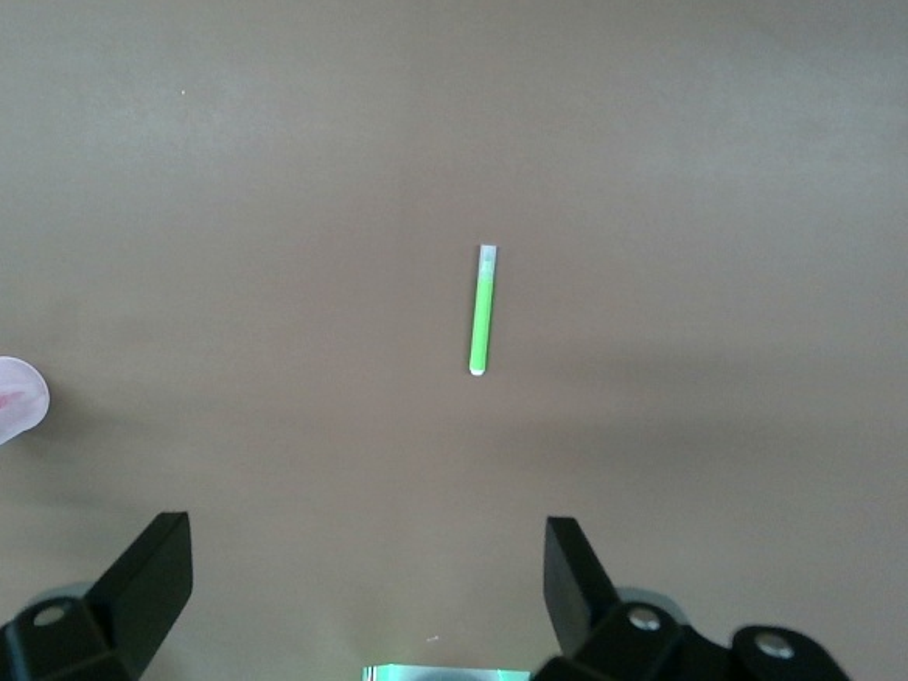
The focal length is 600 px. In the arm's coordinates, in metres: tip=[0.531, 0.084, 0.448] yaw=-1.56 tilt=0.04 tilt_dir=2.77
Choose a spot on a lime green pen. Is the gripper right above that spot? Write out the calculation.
Lime green pen: at (488, 252)
Going straight down, the gripper lands at: (406, 301)
Gap right in the picture ≈ 0.082 m
Gap up in the picture ≈ 0.048 m
Picture right, in the arm's axes = (cos(yaw), sin(yaw)) = (cos(-1.56), sin(-1.56)) = (0.011, -1.000)
Picture up, in the arm's axes = (-sin(yaw), cos(yaw)) = (1.000, 0.011)
Move = gap right · picture right + gap up · picture up = 0.082 · (0.011, -1.000) + 0.048 · (1.000, 0.011) = (0.049, -0.081) m
New position = tip + move = (0.531, 0.084) + (0.049, -0.081) = (0.580, 0.003) m
Distance to move = √(0.049² + (-0.081)²) = 0.095 m
Lined up (within 0.02 m)? 0.095 ≥ 0.02, so no
